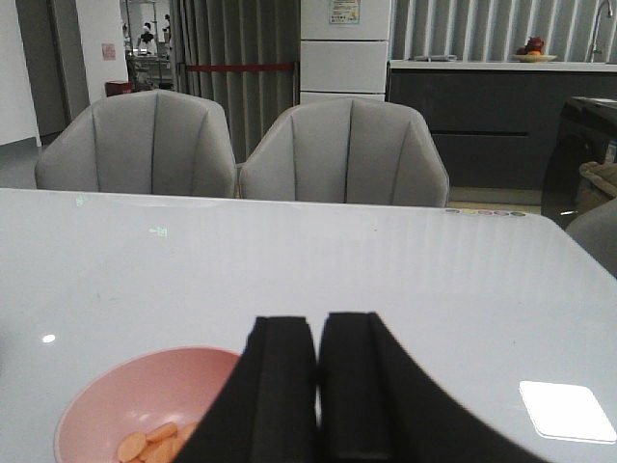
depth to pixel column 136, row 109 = 119.4 centimetres
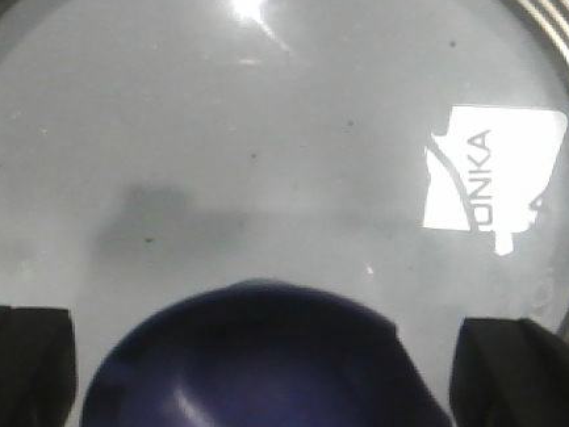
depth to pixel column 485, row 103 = 14.0 centimetres
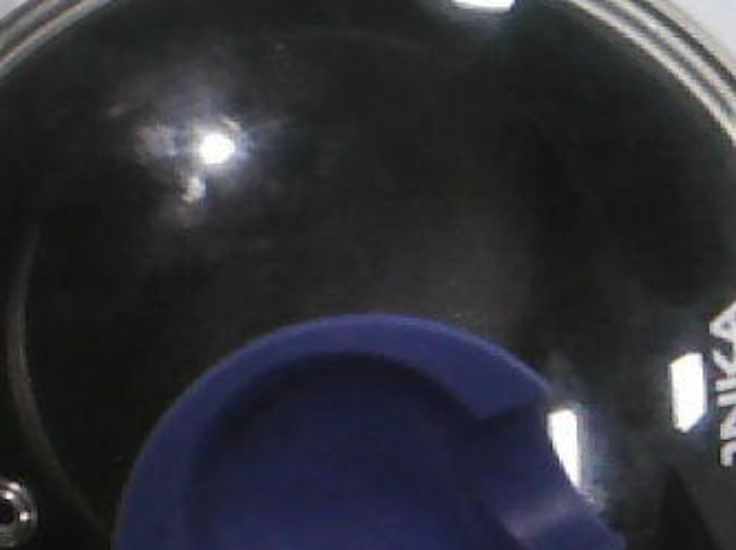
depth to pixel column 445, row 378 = 12.1 centimetres
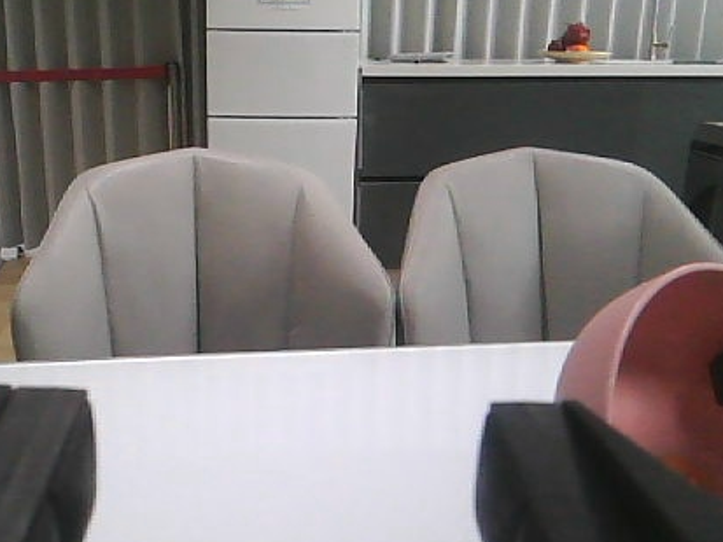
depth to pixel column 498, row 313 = 123.9 centimetres
